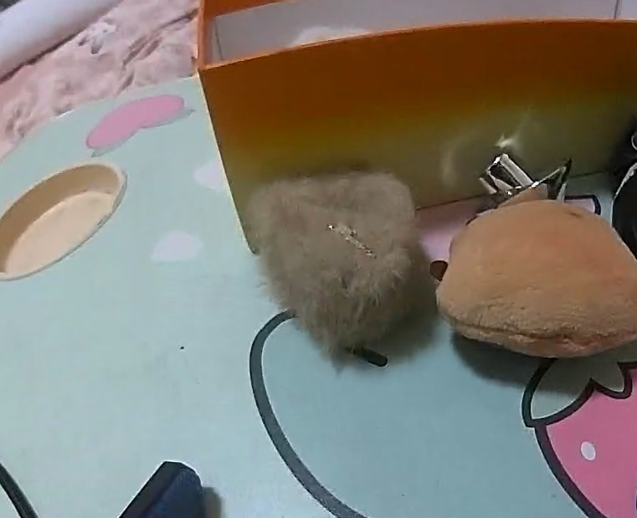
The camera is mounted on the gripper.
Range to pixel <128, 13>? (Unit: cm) 73.3 cm, roughly.
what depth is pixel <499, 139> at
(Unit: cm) Roughly 15.8 cm.
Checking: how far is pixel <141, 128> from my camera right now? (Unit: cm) It's 26.0 cm away.
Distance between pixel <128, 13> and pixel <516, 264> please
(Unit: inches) Best guess: 32.4 in.
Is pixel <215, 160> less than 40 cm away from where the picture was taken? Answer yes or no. yes
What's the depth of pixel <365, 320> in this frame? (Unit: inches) That's 4.9 in.
